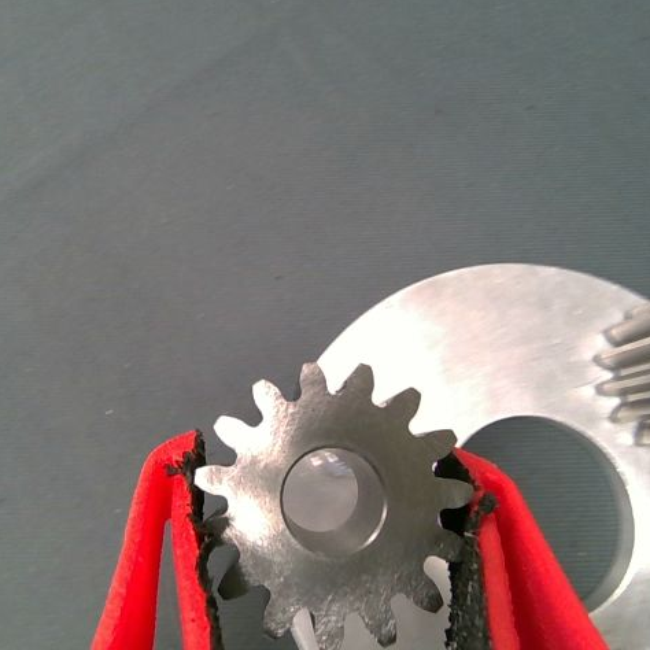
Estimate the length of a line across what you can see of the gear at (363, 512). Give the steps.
Actual size ~ 3.8 cm
Edges: (197, 470), (455, 535)
Apparent size = sqrt((455 - 197)**2 + (535 - 470)**2) = 266 px
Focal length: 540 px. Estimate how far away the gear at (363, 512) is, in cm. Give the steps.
Distance = focal length * actual size / apparent size = 540 * 3.8 / 266 = 7.7 cm
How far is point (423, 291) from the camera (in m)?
0.144
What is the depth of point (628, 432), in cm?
13.4
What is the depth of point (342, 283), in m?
0.153
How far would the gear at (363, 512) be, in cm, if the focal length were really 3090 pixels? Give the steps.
Distance = focal length * actual size / apparent size = 3090 * 3.8 / 266 = 44.1 cm
